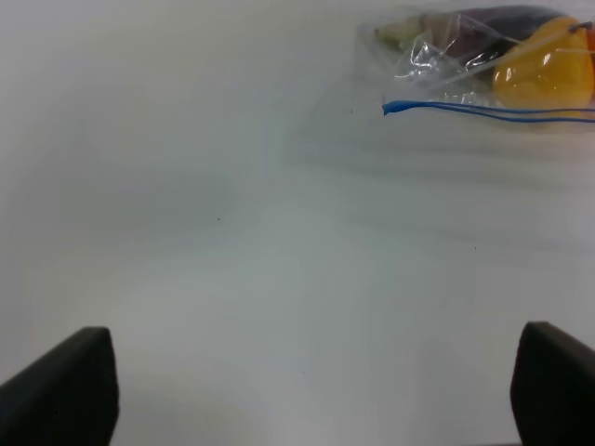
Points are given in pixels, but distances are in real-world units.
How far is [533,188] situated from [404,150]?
0.274 ft

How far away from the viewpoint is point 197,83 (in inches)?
15.92

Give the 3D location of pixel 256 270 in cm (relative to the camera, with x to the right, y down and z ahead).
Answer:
(-2.4, 3.0, 32.9)

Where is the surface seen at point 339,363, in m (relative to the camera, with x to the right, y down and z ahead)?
(0.023, 0.077, 0.301)

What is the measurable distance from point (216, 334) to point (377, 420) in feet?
0.315

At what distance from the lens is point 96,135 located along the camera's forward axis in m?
0.380

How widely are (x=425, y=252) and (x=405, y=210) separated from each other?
3.0cm

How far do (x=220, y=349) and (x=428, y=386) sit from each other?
11.1 centimetres

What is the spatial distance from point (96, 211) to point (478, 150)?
0.248m

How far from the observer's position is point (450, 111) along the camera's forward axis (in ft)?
1.288

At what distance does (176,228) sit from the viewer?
344 millimetres

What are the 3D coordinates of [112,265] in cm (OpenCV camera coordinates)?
(-10.7, 2.6, 33.1)

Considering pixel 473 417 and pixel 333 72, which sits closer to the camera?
pixel 473 417

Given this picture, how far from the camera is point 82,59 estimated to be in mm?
416

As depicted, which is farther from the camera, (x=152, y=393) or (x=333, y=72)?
(x=333, y=72)

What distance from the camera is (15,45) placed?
0.425 m

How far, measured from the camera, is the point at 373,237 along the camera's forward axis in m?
0.342

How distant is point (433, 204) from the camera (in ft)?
1.161

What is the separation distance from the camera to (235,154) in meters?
0.372

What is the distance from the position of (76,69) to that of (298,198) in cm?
19.4
